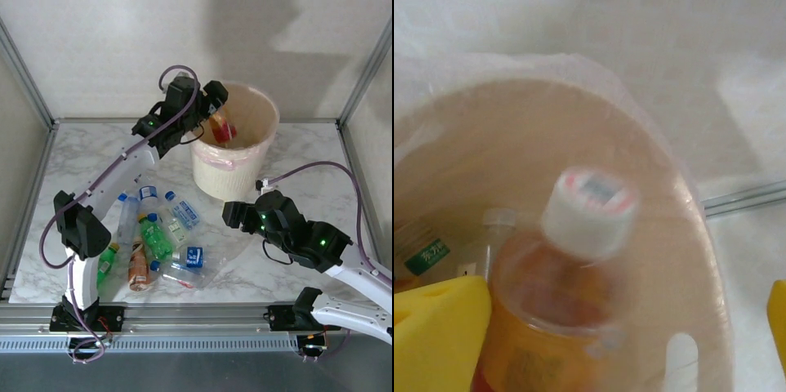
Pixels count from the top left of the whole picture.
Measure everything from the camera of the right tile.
How far apart are the jaw tips and the green-labelled bottle at column 425, row 255 in millimetres?
About 302 millimeters from the green-labelled bottle at column 425, row 255.
